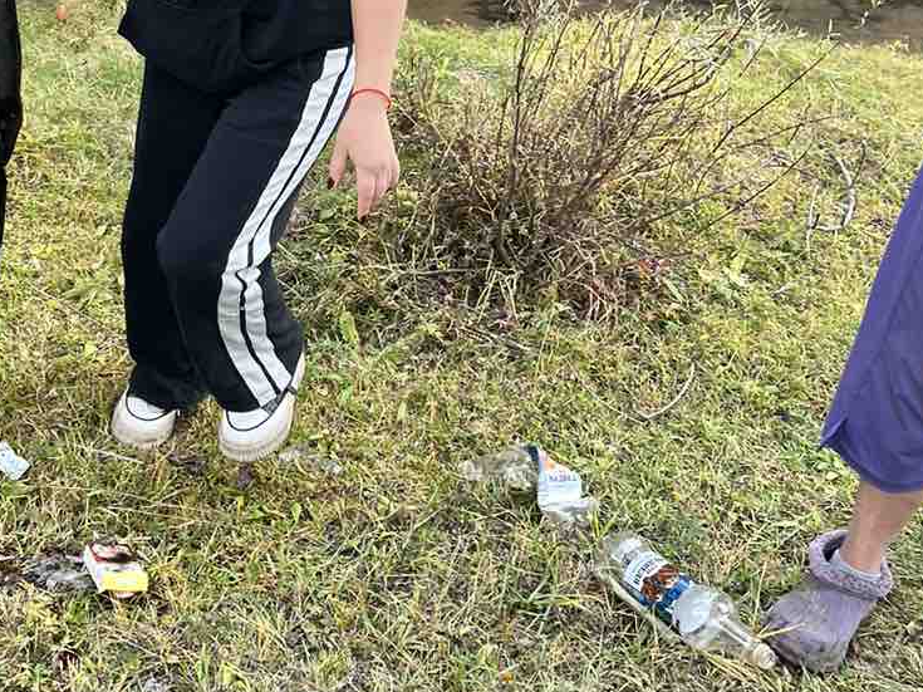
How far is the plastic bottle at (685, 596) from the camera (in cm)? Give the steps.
Edges: (600, 548), (773, 667)
Physical span ≈ 40.3 cm
Span in the image = sqrt((773 - 600)^2 + (667 - 548)^2) = 210 px
Focal length ≈ 1290 px
Distance = focal length * physical span / span in the image = 1290 * 40.3 / 210 = 247.6 cm
